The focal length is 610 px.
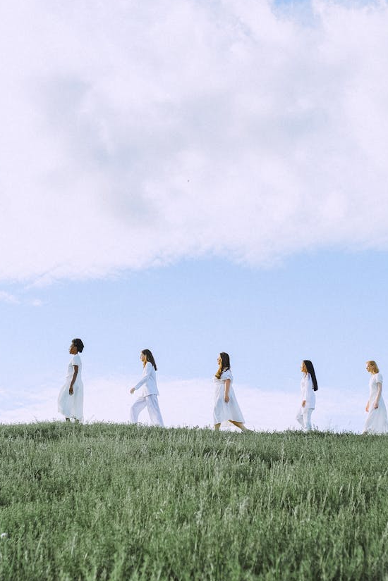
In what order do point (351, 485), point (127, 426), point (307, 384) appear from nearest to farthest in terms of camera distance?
point (351, 485) < point (127, 426) < point (307, 384)

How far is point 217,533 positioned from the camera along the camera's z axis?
4033 mm

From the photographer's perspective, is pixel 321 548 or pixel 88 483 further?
pixel 88 483

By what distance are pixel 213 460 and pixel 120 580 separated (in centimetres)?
386

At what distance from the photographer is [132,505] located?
16.6 ft

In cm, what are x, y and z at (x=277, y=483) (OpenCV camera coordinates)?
(80, 187, 579)

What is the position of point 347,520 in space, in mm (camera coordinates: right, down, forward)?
(1183, 1780, 4626)

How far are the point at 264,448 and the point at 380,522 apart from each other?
4.82 meters

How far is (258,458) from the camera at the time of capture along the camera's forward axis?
7.88 meters

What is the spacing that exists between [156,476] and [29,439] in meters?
5.64

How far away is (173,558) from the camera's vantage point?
12.4 ft

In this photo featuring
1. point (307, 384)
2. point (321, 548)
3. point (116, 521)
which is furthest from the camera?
point (307, 384)

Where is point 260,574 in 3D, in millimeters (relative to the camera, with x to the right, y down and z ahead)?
(388, 1657, 3497)

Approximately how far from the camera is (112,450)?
928cm

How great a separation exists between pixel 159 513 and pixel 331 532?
141 cm

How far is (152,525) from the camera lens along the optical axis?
4422 mm

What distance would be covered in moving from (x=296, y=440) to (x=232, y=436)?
1.19 m

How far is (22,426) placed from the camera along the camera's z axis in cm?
1376

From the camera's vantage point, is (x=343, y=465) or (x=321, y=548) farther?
(x=343, y=465)

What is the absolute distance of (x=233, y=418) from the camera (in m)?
16.1

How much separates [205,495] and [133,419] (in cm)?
1146

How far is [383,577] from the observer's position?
3490mm

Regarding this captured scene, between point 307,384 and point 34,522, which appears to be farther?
point 307,384
